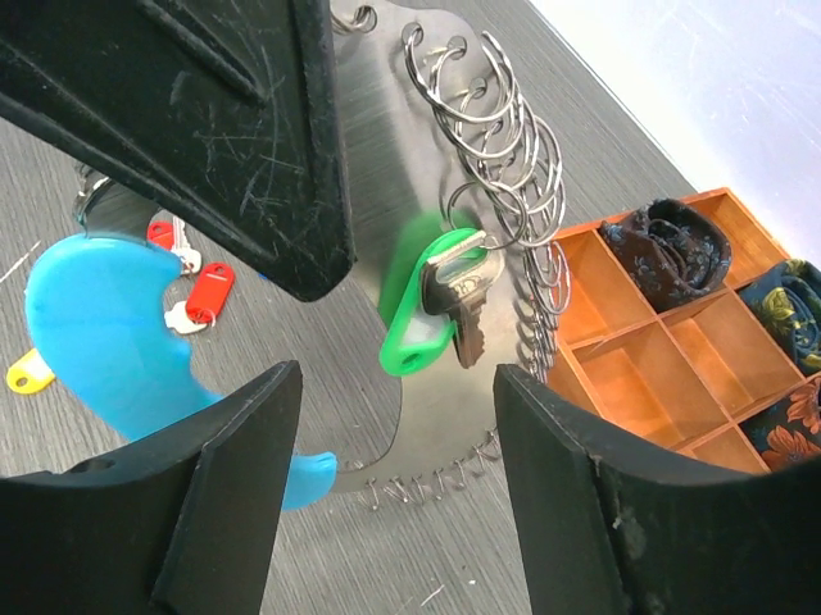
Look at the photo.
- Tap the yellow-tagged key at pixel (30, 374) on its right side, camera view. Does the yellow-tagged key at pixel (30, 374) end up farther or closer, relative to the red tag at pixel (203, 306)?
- Farther.
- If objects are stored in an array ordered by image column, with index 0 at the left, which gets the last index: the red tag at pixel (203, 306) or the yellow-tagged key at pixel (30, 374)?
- The red tag.
